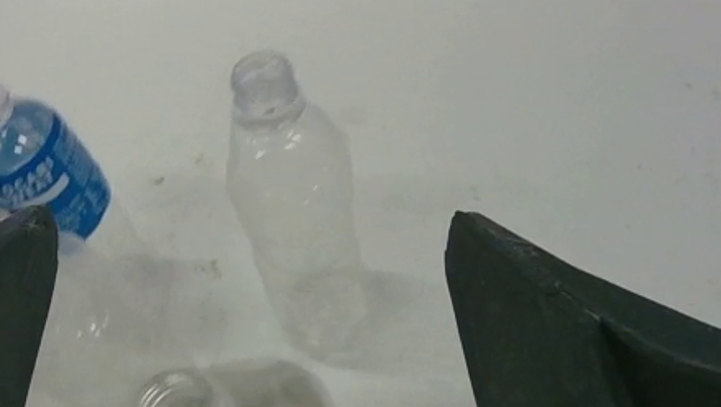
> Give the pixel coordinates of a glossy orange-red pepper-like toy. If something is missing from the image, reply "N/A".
N/A
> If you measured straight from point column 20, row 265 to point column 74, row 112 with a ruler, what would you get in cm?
52.2 cm
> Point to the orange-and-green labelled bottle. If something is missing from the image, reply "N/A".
N/A
